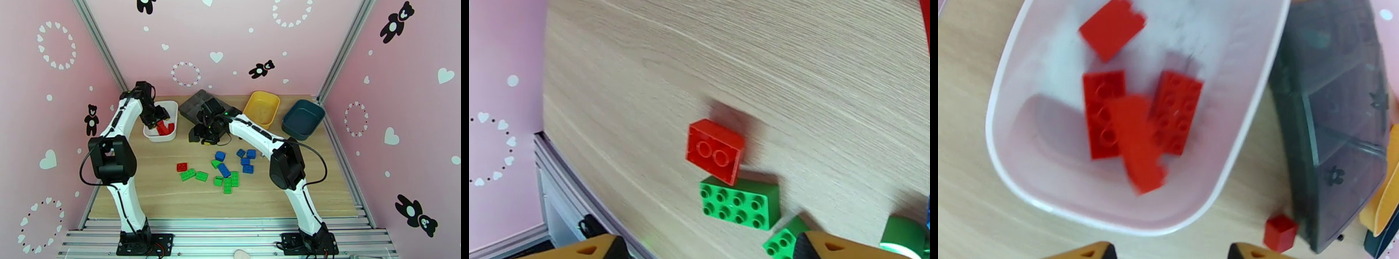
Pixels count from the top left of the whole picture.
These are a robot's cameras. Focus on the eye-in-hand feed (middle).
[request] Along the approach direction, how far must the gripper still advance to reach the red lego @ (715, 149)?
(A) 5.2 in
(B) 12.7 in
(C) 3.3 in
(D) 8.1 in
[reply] (A)
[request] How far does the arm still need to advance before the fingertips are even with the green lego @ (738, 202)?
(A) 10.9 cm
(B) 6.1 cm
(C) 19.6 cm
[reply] (A)
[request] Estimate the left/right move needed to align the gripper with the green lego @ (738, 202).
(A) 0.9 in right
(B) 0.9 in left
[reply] (A)
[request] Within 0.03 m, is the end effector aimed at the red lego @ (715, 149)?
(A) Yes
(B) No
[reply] (B)
